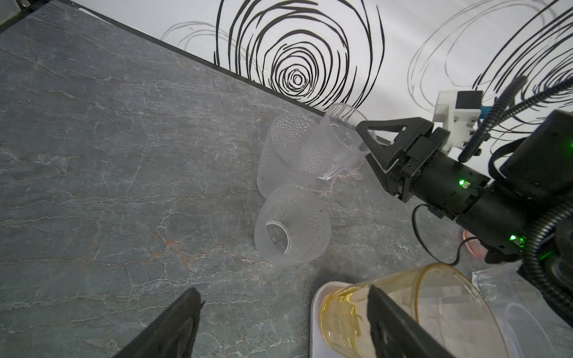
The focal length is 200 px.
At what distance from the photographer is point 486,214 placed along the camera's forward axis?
196mm

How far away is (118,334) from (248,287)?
116mm

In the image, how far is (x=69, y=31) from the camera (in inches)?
11.04

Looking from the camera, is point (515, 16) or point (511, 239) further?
point (515, 16)

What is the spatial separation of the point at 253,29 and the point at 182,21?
0.121 m

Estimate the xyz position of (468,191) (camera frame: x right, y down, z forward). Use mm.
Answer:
(191, 9, 208)

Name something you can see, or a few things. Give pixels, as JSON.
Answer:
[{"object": "amber glass", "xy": [407, 291]}]

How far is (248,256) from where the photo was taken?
0.240 meters

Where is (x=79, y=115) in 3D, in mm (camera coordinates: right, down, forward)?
(-243, -73, 236)

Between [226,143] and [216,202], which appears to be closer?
[216,202]

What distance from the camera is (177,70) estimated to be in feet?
1.060

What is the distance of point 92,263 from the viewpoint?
0.185 metres

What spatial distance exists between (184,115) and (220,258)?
19.7 cm

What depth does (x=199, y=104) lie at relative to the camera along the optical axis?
12.22 inches

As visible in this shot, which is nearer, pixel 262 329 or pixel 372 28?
pixel 262 329

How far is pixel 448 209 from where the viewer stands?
0.224 m

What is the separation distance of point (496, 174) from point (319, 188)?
20.2 centimetres

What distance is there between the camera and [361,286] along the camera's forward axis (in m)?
0.193
